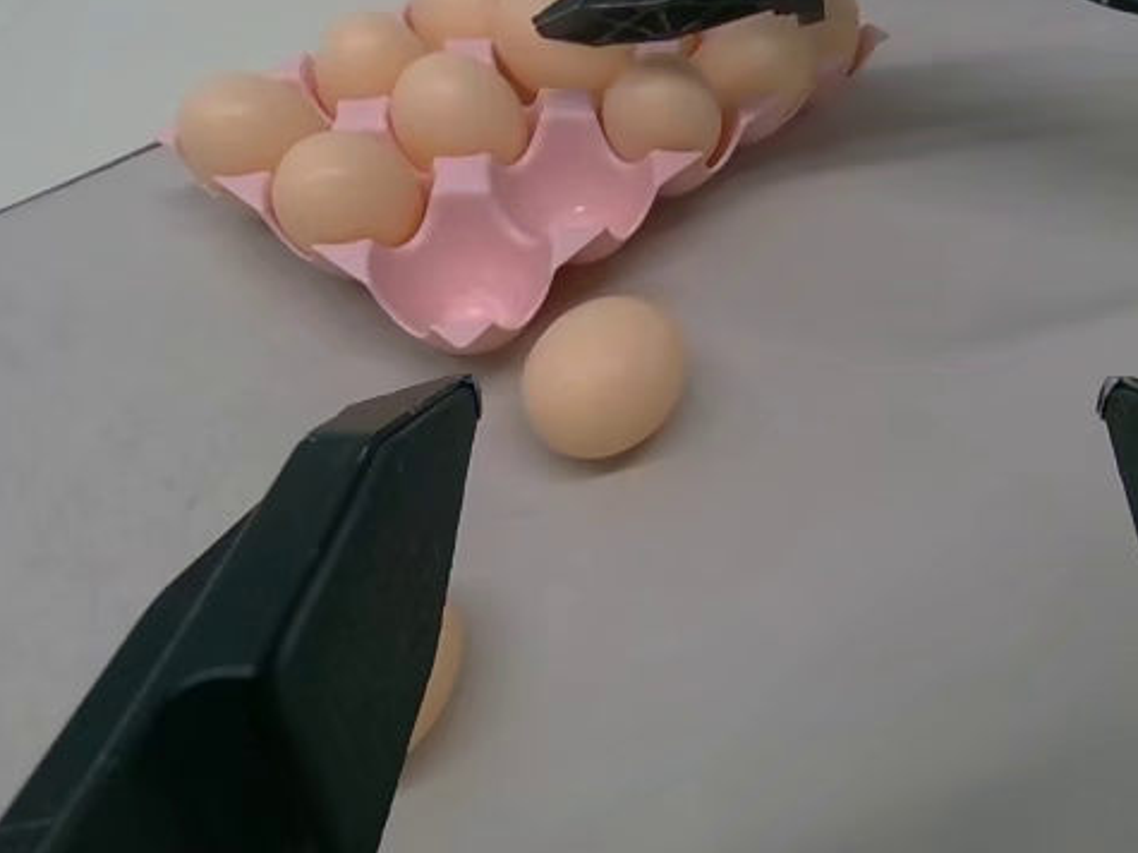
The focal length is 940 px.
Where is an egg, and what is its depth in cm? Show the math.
Location: (343, 188)
Edges: (271, 194), (419, 186)
Size in pixels = √((419 - 271)² + (194 - 186)²) = 148 px
True size ≈ 4.0 cm
Depth = focal length × true size / size in pixels = 940 × 4.0 / 148 = 25.4 cm
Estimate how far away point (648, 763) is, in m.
0.195
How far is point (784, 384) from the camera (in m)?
0.270
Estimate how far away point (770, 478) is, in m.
0.247
